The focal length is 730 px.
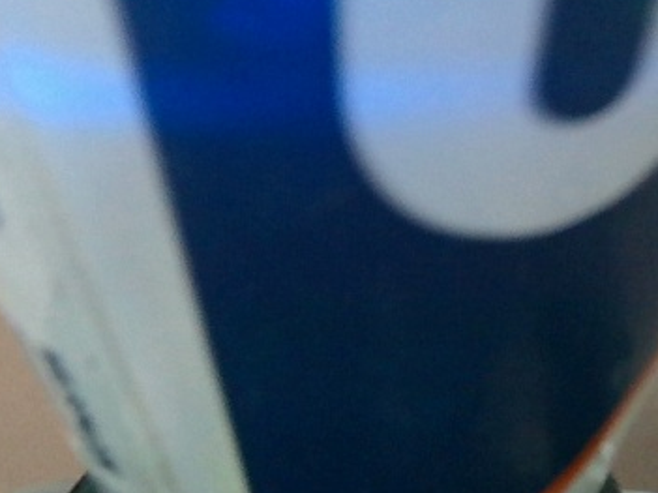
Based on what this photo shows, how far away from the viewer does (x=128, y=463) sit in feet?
0.456

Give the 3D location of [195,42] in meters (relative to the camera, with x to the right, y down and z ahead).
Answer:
(-0.019, -0.029, 0.103)

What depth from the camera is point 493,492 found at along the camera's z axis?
0.506ft

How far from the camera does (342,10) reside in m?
0.099

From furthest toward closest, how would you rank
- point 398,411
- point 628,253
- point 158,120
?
point 628,253 > point 158,120 > point 398,411

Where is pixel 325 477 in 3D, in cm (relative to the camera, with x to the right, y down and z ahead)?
(0.0, 2.6, 8.6)

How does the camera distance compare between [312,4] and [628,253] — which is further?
[628,253]

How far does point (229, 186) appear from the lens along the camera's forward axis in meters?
0.107

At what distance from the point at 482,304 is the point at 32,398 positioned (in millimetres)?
155

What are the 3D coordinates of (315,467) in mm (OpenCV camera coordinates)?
(-1, 25, 85)

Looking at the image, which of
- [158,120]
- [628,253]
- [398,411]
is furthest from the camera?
[628,253]

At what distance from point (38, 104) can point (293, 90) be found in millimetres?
40

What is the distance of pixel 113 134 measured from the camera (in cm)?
11.0

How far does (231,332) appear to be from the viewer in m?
0.088

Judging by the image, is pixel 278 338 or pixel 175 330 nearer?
pixel 278 338

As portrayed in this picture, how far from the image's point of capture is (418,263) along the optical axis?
108 mm

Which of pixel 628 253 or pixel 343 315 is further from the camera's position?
pixel 628 253

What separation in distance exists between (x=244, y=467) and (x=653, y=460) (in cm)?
15.2

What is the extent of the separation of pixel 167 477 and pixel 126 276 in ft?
0.121

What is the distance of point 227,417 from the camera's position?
8.9 cm

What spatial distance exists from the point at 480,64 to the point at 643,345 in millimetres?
166

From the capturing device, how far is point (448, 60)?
102 millimetres

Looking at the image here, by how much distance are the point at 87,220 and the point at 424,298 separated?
55 millimetres
